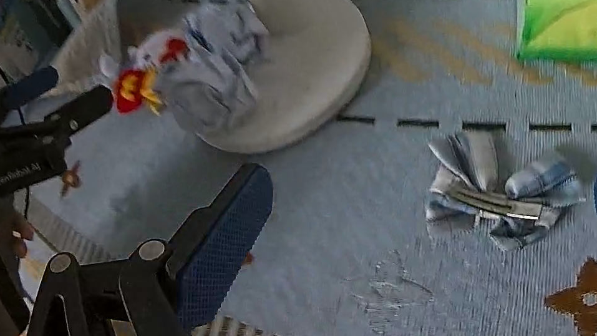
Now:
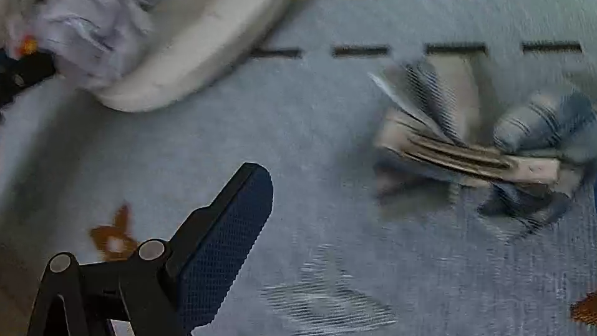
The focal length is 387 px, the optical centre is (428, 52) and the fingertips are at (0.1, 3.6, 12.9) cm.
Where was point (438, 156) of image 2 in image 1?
[467, 198]
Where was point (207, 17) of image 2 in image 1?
[299, 87]
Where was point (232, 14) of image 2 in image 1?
[319, 87]
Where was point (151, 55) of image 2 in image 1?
[256, 113]
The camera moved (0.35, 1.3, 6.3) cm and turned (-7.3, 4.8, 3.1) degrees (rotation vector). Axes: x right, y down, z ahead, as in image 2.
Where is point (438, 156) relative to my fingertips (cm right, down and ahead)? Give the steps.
In image 1: (467, 198)
Lens distortion: too large to triangulate
Depth ~ 10.5 cm
Right of the camera = (x - centre x) * depth / focal length = (438 - 428) * 10.5 / 387 = 0.3 cm
Down from the camera = (y - centre y) * depth / focal length = (156 - 52) * 10.5 / 387 = 2.8 cm
Offset = (right, down, depth) - fingertips = (0.3, 2.8, 10.5) - (0.1, 3.6, 12.9) = (0.2, -0.8, -2.4) cm
If I closed now, would that point be between the fingertips? maybe
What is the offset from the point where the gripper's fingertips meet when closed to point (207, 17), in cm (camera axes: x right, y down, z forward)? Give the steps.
In image 1: (299, 87)
Lens distortion: too large to triangulate
Depth ~ 14.5 cm
Right of the camera ~ -9.5 cm
Down from the camera ~ -1.5 cm
Offset = (right, down, depth) - fingertips = (-9.5, -1.5, 14.5) - (0.1, 3.6, 12.9) = (-9.6, -5.1, 1.6) cm
If I closed now, would that point be between the fingertips? no
